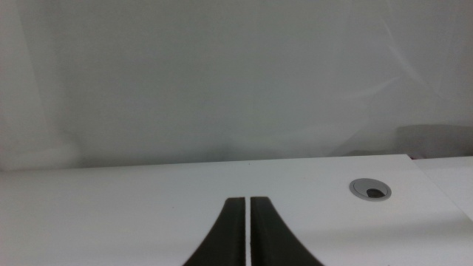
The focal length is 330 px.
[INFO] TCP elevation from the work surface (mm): 203
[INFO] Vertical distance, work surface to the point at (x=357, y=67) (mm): 148
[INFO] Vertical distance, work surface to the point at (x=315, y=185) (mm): 0
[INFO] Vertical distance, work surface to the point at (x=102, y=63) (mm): 177
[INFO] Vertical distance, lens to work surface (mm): 281
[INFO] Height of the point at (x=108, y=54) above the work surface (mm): 191
